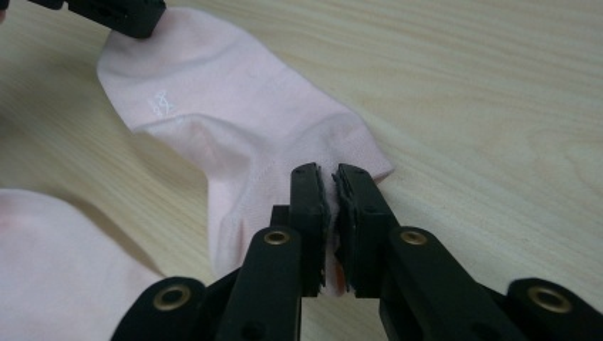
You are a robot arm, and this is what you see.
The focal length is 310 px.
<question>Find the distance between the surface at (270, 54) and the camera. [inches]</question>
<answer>That's 6.7 inches.</answer>
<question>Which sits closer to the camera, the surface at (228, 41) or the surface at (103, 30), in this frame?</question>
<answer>The surface at (228, 41) is closer to the camera.</answer>
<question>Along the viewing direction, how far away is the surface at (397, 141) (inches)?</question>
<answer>Approximately 5.5 inches.</answer>
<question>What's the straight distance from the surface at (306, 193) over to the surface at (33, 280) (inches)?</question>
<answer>roughly 4.8 inches</answer>
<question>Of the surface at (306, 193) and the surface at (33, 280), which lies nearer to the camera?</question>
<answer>The surface at (306, 193) is the nearer one.</answer>
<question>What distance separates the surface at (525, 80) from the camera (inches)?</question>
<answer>That's 5.6 inches.</answer>
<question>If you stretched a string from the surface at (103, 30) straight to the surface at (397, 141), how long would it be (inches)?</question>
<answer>Around 8.2 inches, point to point.</answer>
